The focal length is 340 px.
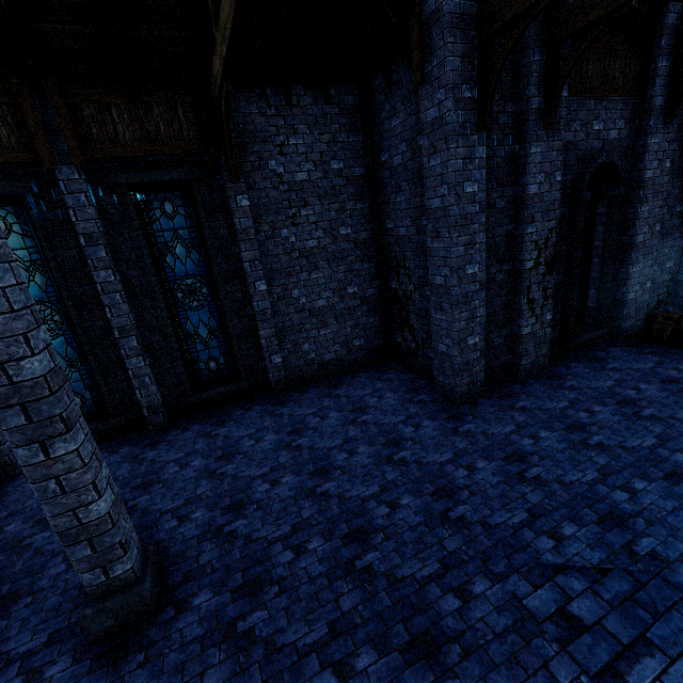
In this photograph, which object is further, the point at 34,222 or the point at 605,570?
the point at 34,222

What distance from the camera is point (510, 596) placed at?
3.79 metres

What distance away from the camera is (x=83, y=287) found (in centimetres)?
717

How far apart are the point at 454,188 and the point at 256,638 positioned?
708 cm

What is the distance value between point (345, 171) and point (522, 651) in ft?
29.9

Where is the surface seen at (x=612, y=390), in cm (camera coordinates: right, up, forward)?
(579, -104, 731)

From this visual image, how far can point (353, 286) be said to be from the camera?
9.42 metres

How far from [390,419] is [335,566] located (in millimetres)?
3399

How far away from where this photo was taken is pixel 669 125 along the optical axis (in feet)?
26.3

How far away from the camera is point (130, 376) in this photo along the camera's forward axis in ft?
25.3

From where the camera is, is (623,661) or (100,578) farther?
(100,578)

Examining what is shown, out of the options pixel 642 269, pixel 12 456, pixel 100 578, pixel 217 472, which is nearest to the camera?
pixel 100 578

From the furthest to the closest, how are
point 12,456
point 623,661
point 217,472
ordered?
point 12,456
point 217,472
point 623,661

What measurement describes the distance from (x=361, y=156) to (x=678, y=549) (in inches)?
360

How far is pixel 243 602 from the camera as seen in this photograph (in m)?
4.11

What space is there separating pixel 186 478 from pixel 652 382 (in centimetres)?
983

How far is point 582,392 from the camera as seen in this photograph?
7387mm

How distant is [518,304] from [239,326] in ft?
21.8

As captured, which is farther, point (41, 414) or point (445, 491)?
point (445, 491)

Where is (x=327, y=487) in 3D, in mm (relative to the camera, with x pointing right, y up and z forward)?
(-242, -2444, 5730)

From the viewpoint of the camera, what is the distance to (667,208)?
9.27m

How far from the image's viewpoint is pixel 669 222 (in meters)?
9.48

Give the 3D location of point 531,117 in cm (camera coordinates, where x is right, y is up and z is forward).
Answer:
(358, 420, 641)
